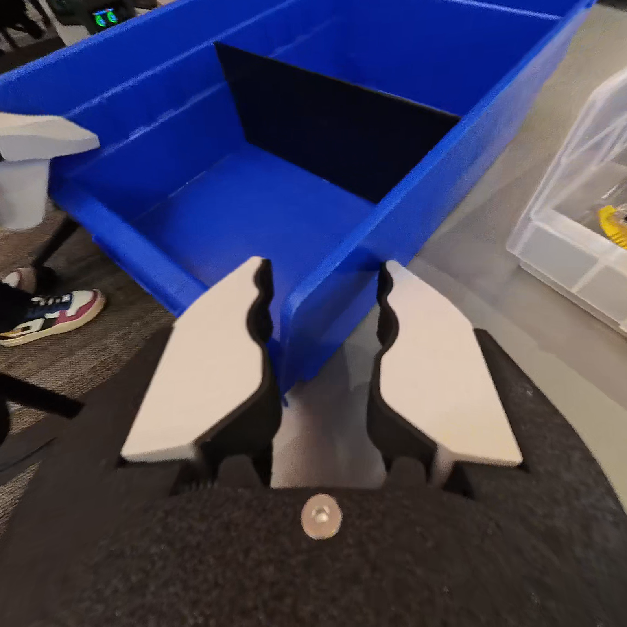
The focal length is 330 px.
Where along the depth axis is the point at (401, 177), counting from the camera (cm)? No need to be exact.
Somewhere near 20 cm.

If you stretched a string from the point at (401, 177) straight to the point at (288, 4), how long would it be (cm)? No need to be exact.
About 18 cm apart.

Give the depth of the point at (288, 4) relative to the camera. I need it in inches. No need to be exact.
Roughly 10 in from the viewpoint.

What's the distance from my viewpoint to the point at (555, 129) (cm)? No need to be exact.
It's about 25 cm away.

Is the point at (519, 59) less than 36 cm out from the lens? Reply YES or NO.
YES

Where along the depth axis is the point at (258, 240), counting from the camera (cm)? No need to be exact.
It's 23 cm away.

